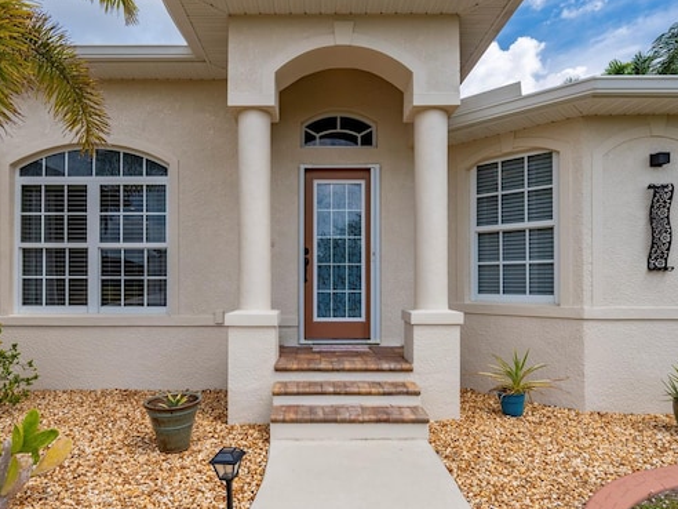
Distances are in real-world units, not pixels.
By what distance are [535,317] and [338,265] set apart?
2.72 m

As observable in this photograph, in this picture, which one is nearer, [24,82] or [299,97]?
[24,82]

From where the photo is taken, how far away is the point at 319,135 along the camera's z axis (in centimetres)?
651

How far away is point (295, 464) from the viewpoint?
12.1ft

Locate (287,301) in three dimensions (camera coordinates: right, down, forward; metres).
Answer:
(-0.74, 0.67, 6.33)

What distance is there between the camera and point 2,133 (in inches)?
250

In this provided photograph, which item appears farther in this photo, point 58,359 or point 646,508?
point 58,359

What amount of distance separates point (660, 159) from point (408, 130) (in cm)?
311

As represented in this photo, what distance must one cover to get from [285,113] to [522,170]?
3.40 metres

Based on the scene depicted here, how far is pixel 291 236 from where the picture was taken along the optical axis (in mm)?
6356

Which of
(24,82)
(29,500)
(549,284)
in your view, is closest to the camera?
(29,500)

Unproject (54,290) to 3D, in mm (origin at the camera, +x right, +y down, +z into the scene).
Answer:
(-4132, 522, 6383)

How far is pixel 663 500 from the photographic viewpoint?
133 inches

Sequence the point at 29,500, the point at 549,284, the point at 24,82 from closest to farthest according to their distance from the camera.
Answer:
the point at 29,500 → the point at 24,82 → the point at 549,284

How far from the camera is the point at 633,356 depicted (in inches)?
212

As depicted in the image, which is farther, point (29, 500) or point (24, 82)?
point (24, 82)

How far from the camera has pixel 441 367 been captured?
4.90 metres

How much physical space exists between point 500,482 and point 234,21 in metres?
5.19

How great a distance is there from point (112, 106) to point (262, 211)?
321 centimetres

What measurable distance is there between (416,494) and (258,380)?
216cm

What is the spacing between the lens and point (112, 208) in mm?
6427

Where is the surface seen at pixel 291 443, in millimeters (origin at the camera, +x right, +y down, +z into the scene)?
(-444, 1757, 4071)

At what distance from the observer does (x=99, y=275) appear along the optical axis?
6366mm
